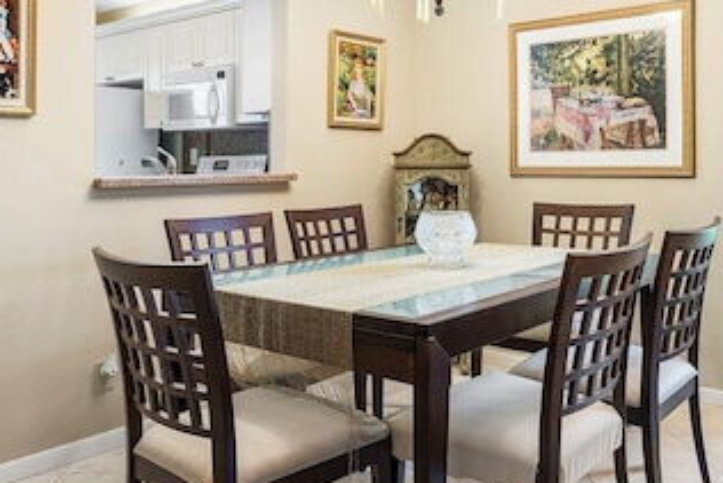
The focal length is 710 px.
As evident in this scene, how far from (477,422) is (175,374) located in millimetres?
742

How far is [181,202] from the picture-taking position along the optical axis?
330cm

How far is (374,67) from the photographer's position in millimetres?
4111

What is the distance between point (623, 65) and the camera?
3.42 meters

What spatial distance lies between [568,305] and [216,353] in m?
0.76

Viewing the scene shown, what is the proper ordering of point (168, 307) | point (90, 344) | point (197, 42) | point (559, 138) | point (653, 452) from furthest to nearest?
point (197, 42) > point (559, 138) > point (90, 344) > point (653, 452) > point (168, 307)

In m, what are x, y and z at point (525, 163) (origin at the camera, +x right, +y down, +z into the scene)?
(0.93, -0.44, 3.88)

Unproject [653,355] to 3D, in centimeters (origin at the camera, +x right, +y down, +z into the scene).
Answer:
(84, 33, 199)

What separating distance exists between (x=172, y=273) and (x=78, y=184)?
165 centimetres

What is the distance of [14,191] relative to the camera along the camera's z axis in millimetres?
2758

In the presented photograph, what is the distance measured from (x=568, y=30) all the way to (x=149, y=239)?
7.64 ft

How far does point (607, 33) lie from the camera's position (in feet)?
11.3

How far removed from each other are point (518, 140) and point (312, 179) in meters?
1.17

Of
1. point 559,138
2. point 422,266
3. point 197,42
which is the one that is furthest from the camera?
point 197,42

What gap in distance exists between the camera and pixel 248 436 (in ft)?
5.76

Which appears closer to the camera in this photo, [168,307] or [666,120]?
[168,307]

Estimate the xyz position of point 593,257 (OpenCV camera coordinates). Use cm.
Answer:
(52, 3, 155)

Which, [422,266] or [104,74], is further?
[104,74]

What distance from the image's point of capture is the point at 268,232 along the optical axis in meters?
2.84

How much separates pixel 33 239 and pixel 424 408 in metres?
1.91

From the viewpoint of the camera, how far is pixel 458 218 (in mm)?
2430

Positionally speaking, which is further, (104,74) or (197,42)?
(104,74)

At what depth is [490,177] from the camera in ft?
13.3
